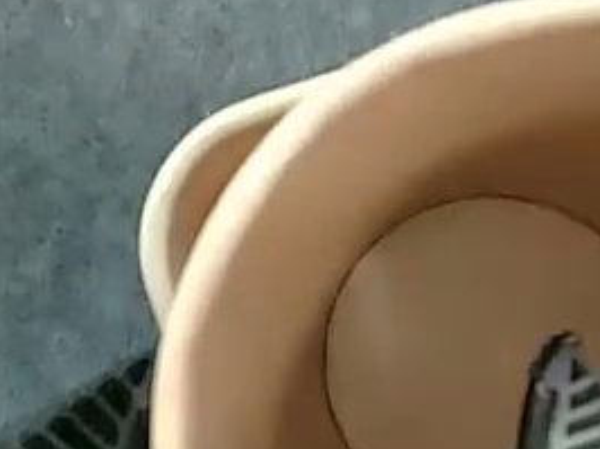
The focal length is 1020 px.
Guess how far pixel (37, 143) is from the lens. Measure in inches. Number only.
10.6

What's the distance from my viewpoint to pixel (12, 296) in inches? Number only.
10.3

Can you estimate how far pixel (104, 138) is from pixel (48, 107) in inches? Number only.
0.7

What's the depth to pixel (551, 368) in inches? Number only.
4.9

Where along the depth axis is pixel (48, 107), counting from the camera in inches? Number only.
10.6

